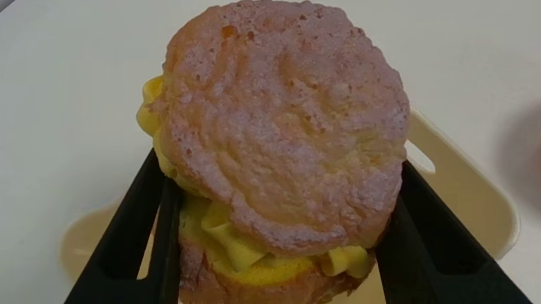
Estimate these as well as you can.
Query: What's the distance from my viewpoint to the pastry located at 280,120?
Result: 3.9 inches, roughly.
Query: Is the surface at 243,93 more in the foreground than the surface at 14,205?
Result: Yes
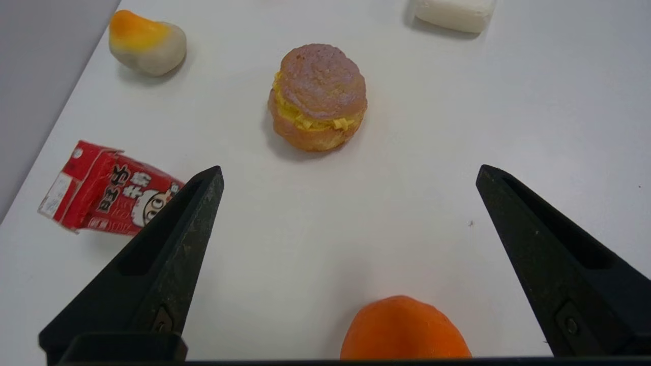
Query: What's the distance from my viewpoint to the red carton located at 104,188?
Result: 7.7 inches, roughly.
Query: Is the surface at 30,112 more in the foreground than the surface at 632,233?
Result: No
